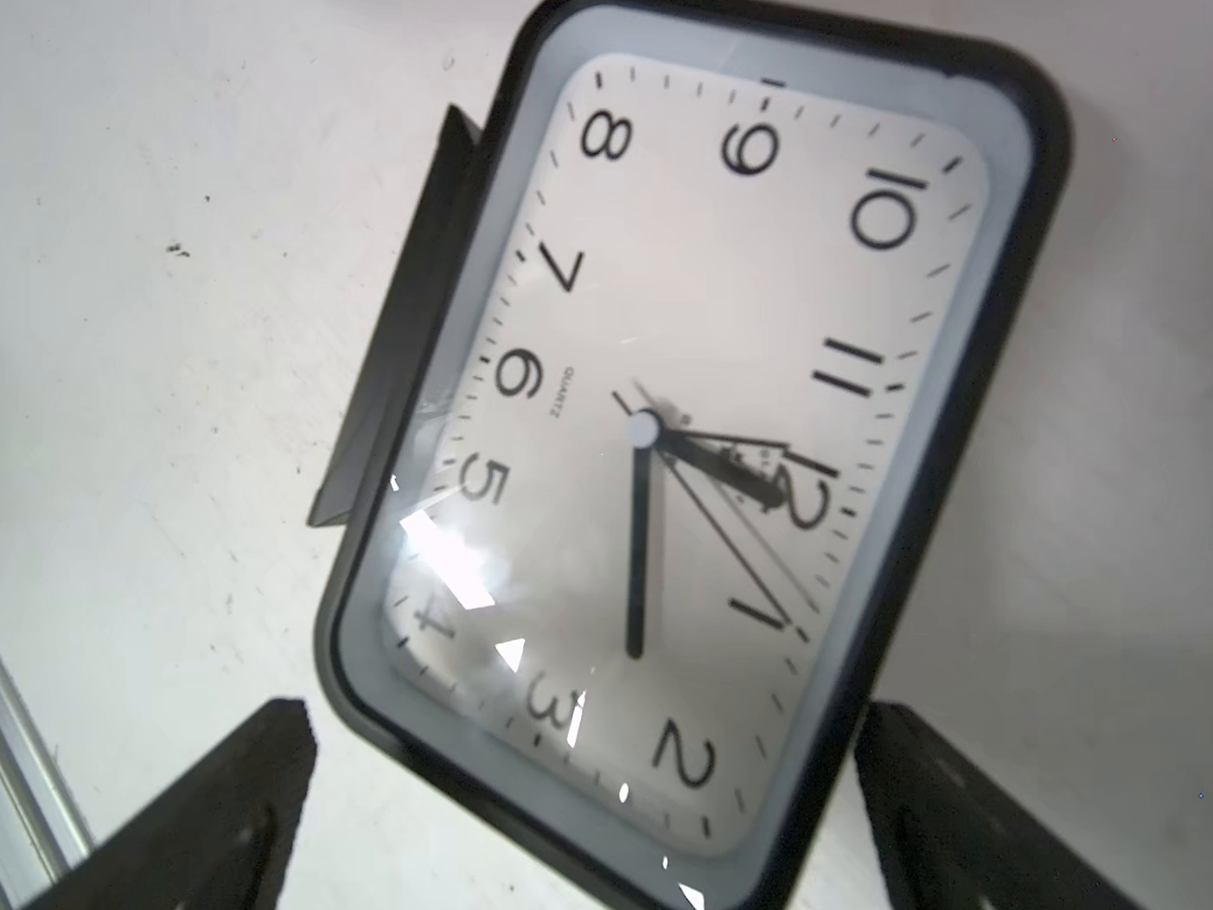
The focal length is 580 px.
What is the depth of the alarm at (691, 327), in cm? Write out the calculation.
True size ≈ 14.9 cm
Edge pixels: (501, 829), (811, 11)
Size in the image = sqrt((811 - 501)^2 + (829 - 11)^2) = 875 px
Depth = focal length * true size / size in the image = 580 * 14.9 / 875 = 9.9 cm
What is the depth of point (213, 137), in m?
0.186
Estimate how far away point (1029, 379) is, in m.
0.120
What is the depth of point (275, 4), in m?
0.182
